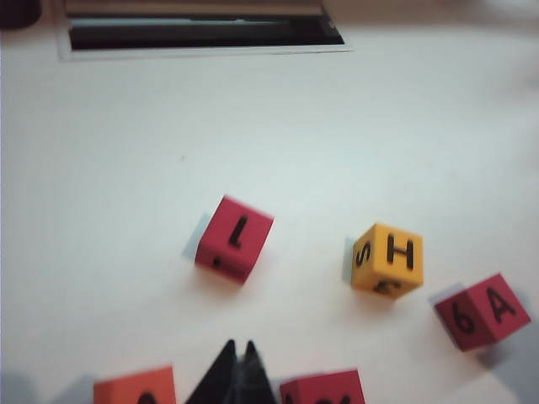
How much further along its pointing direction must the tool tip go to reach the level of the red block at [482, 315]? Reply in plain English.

Along the tool axis, the red block at [482, 315] sits beyond the tool tip by 194 millimeters.

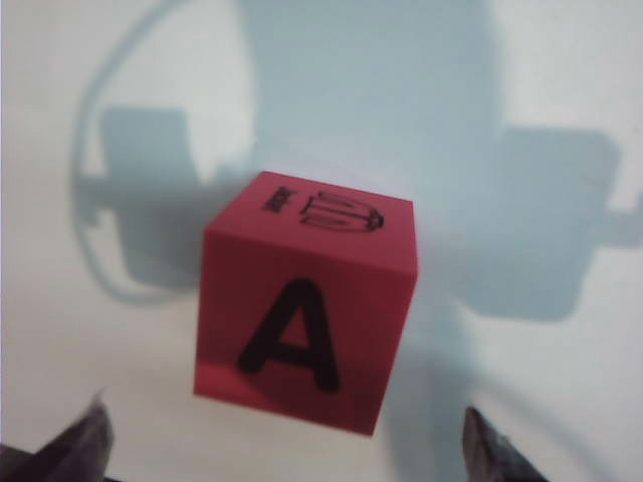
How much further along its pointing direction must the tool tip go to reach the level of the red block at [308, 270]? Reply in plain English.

Along the tool axis, the red block at [308, 270] sits beyond the tool tip by 26 millimeters.

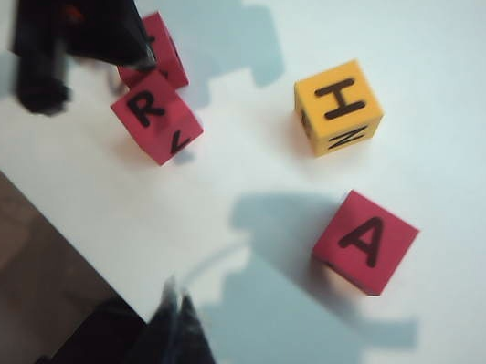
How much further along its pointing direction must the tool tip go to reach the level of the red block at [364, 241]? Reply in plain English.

Along the tool axis, the red block at [364, 241] sits beyond the tool tip by 144 millimeters.

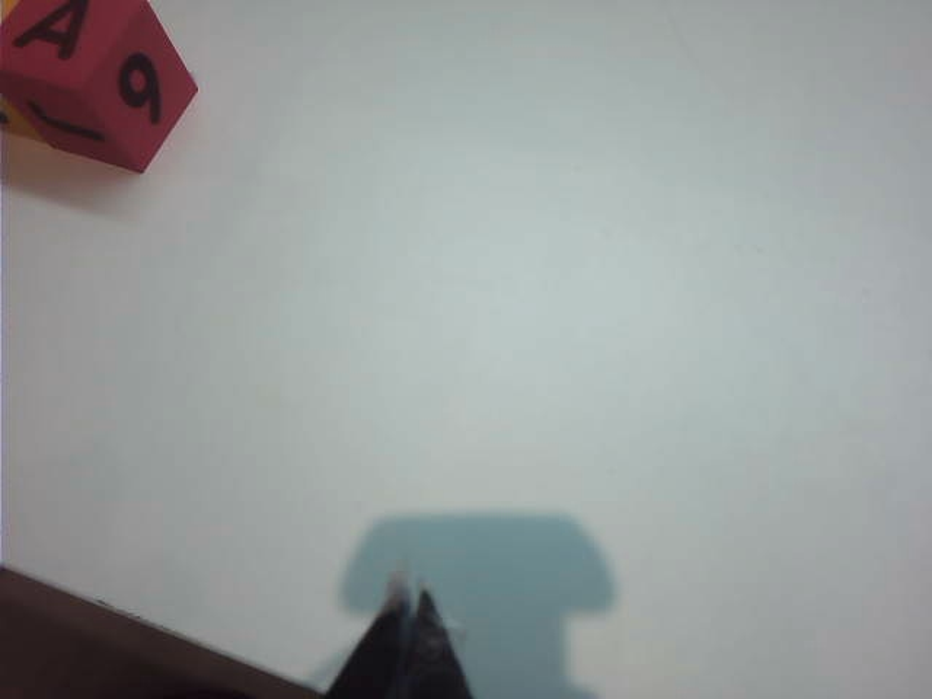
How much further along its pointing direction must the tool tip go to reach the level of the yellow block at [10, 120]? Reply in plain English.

Along the tool axis, the yellow block at [10, 120] sits beyond the tool tip by 234 millimeters.

